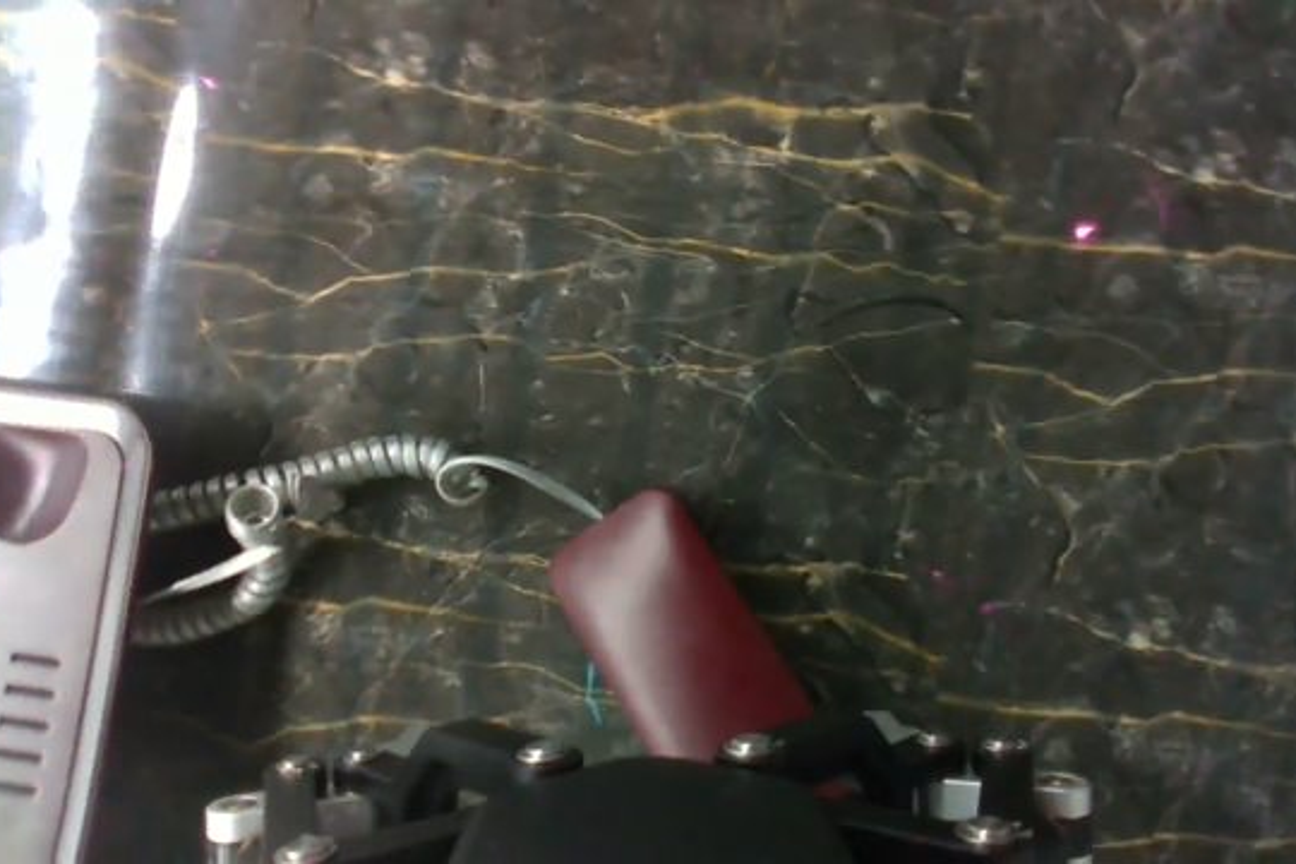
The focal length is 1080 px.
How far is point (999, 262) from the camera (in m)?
0.338
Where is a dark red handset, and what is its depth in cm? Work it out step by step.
Pixel: (673, 637)
Edge pixels: (606, 681), (739, 595)
Apparent size = √((739 − 606)² + (681 − 595)²) = 158 px
Real size ≈ 4.7 cm
Distance from the camera = focal length × real size ÷ apparent size = 1080 × 4.7 ÷ 158 = 32.1 cm
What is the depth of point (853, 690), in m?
0.342
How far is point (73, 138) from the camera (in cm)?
35.0
